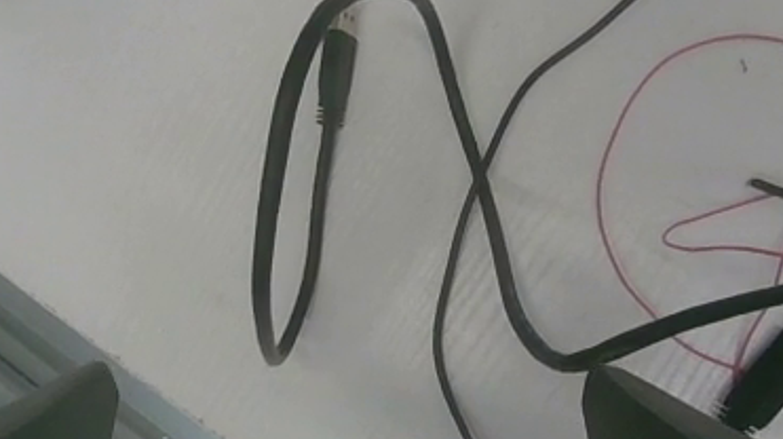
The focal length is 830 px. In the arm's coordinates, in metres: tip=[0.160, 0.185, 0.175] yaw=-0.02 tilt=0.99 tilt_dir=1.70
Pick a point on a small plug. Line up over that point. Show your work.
Small plug: pixel (340, 39)
Spot straight below the gripper: (447, 377)
Gap right in the image: about -0.040 m
Gap up in the image: about 0.131 m
Image right, in the arm's axes = (cos(yaw), sin(yaw)) = (cos(-0.02), sin(-0.02)) = (1.000, -0.020)
Image up, in the arm's axes = (-sin(yaw), cos(yaw)) = (0.020, 1.000)
Move = gap right * image right + gap up * image up = -0.040 * (1.000, -0.020) + 0.131 * (0.020, 1.000) = (-0.037, 0.132) m
Goal = tip + move = (0.160, 0.185) + (-0.037, 0.132) = (0.123, 0.317) m
Length of the move = sqrt((-0.037)^2 + 0.132^2) = 0.137 m
Lined up before moving (within 0.02 m)? 0.137 >= 0.02, so no
